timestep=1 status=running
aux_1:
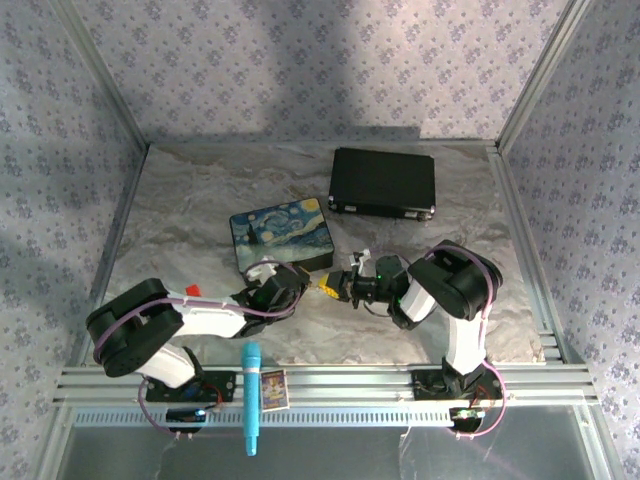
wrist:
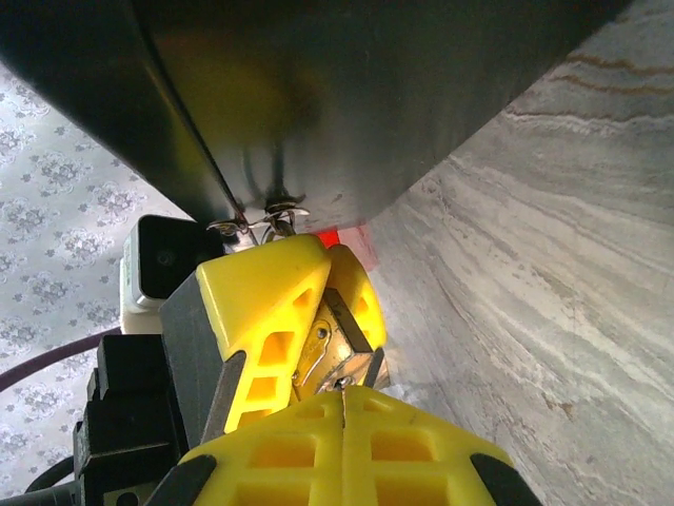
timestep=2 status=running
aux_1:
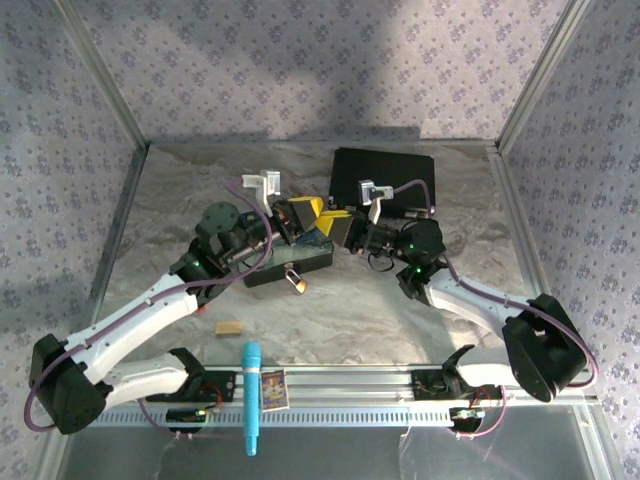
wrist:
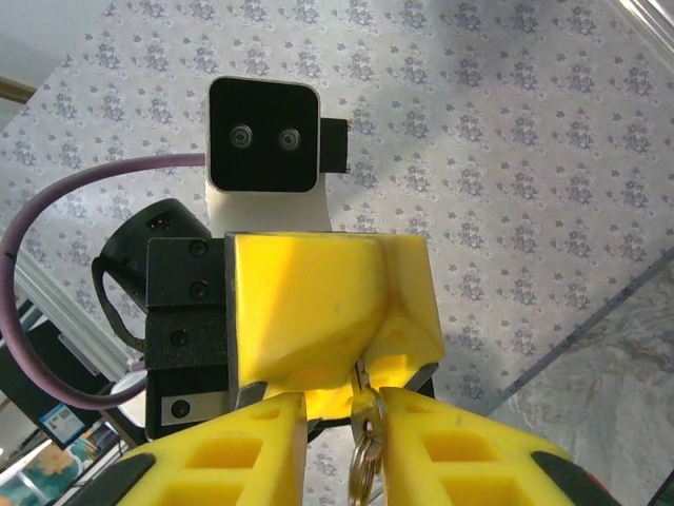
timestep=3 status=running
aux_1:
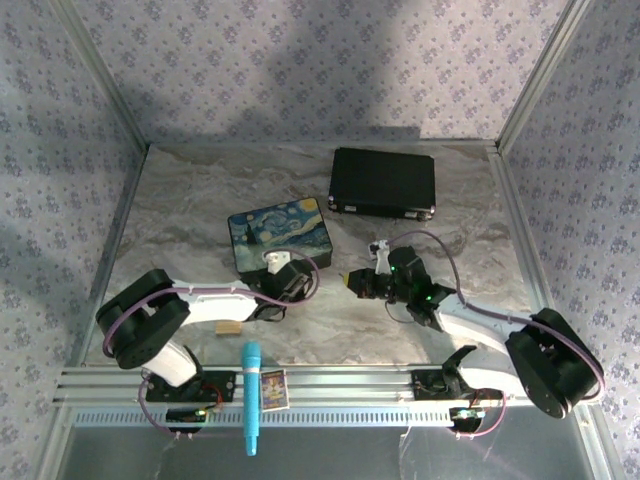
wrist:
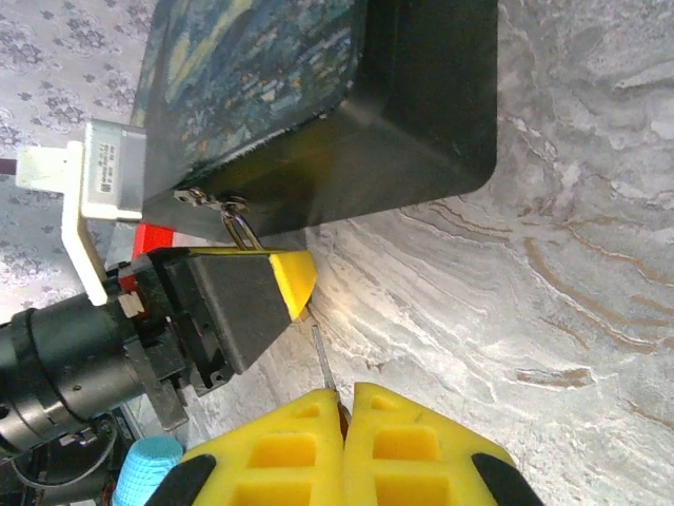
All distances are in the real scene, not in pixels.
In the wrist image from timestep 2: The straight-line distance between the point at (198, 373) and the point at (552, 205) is 67 centimetres.
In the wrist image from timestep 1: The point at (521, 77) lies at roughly 8 centimetres from the camera.
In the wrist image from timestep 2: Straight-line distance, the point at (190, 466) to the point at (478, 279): 67 centimetres.
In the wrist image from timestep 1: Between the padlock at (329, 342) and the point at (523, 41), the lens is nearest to the point at (523, 41).
